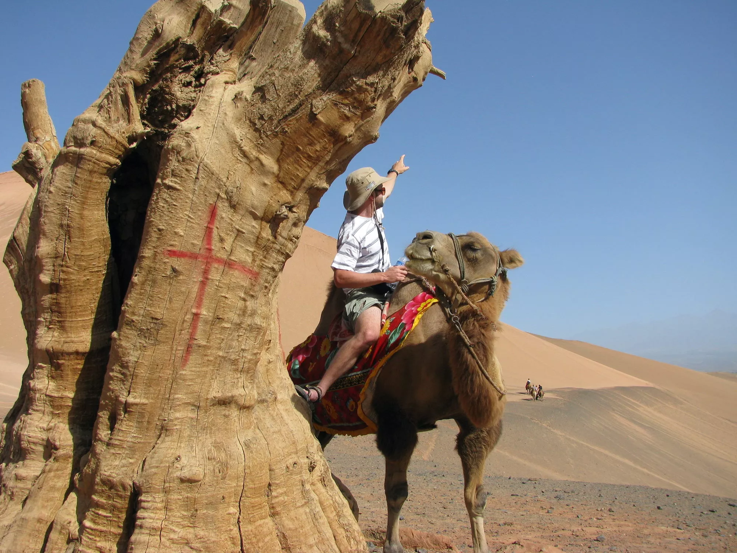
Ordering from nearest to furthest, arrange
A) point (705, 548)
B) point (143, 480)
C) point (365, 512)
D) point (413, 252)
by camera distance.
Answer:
point (143, 480), point (413, 252), point (705, 548), point (365, 512)

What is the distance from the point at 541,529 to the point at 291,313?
106 ft

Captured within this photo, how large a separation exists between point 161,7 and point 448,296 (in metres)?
2.69

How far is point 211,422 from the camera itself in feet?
8.21

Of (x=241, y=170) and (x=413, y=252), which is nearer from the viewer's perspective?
(x=241, y=170)

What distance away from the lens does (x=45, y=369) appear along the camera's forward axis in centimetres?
273

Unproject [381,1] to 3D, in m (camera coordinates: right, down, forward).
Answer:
(0.05, -1.11, 2.31)

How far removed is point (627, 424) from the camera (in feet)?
66.3

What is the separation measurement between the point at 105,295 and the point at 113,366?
0.52 metres

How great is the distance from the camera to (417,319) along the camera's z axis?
4.36 meters

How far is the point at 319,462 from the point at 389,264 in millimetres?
2107

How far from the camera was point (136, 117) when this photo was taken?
271 cm

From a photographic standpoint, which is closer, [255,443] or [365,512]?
[255,443]

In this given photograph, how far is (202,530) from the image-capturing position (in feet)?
7.61

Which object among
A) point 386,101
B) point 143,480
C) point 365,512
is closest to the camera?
point 143,480

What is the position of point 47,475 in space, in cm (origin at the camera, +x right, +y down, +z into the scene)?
(-144, 90, 257)

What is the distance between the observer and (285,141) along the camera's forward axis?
2.57m

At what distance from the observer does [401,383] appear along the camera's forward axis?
14.4 ft

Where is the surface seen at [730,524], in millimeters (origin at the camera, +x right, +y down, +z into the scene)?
(4285, 2941, 6762)

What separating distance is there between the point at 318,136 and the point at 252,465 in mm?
1488

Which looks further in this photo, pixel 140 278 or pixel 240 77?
pixel 240 77

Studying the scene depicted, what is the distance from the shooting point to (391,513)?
4.41 metres

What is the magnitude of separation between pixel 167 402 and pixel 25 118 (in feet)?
7.52
